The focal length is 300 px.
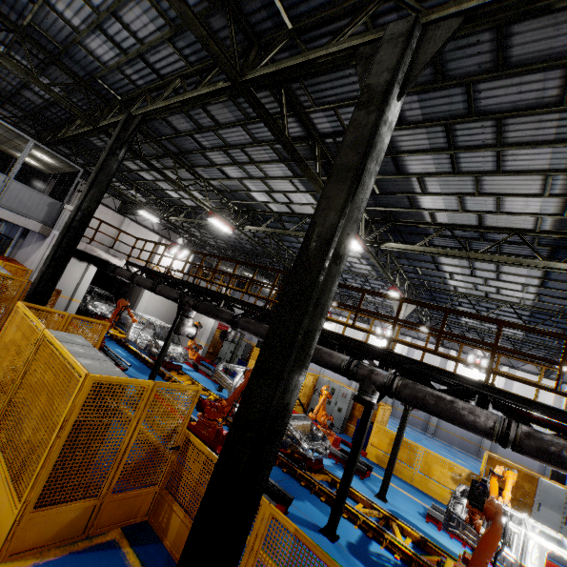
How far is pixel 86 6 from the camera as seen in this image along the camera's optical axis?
7.11m

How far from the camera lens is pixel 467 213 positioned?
9626 millimetres

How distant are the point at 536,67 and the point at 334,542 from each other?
9.63 meters

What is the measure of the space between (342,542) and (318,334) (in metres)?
6.01

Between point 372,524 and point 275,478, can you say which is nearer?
point 372,524

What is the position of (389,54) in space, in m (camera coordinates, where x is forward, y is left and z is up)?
(3.86, -1.35, 2.93)

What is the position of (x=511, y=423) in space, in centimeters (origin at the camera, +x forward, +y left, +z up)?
(541, -391, -241)

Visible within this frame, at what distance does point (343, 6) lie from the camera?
5.06 meters

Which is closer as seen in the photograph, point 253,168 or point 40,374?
point 40,374

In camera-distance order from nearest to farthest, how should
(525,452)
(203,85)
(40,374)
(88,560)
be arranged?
(88,560) < (40,374) < (525,452) < (203,85)

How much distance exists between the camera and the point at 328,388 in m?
12.2

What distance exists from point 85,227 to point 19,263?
8.36 meters

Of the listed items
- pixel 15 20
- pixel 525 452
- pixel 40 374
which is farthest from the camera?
pixel 15 20

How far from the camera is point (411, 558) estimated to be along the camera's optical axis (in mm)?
7036

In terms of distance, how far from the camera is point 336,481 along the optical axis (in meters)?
9.30

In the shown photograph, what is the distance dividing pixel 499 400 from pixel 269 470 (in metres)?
5.09

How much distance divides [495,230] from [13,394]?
1252 cm

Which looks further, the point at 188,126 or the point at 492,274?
the point at 492,274

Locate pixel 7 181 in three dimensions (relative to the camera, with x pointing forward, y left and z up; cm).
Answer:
(1171, 1094, 404)

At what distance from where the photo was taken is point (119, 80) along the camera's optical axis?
949 cm

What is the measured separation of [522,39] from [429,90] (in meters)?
1.52

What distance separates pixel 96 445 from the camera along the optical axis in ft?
13.8

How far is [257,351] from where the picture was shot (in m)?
19.2
